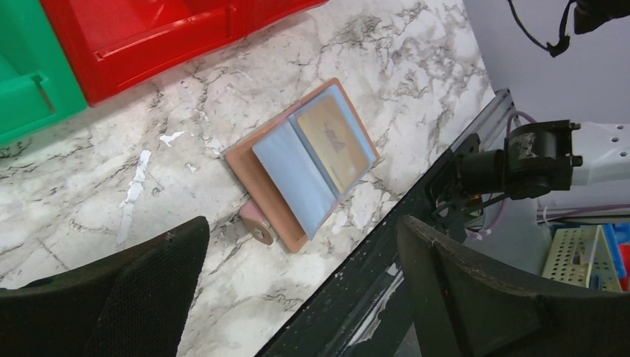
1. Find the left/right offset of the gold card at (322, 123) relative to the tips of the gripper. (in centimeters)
1.3cm to the right
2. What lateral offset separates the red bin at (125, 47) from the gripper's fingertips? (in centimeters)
9.7cm to the left
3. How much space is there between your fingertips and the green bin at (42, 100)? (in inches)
5.5in
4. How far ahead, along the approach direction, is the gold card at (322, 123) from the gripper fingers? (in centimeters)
16.3cm
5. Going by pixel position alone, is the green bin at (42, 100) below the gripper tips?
no
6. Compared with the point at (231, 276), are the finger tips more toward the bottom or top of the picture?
top
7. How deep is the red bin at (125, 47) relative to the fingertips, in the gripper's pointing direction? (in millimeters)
88mm
